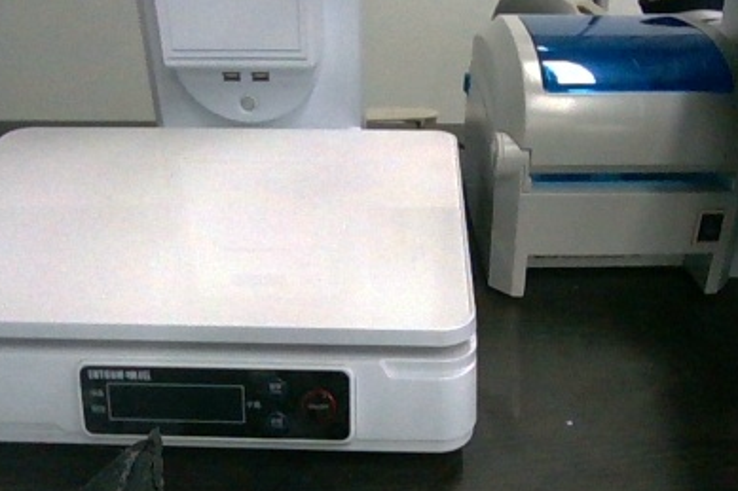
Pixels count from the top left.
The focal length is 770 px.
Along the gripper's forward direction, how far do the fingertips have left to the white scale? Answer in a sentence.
The approach-axis offset between the TCP and the white scale is 225 mm.

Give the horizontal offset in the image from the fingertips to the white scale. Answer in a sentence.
With respect to the gripper tips, the lateral displacement of the white scale is 63 mm left.

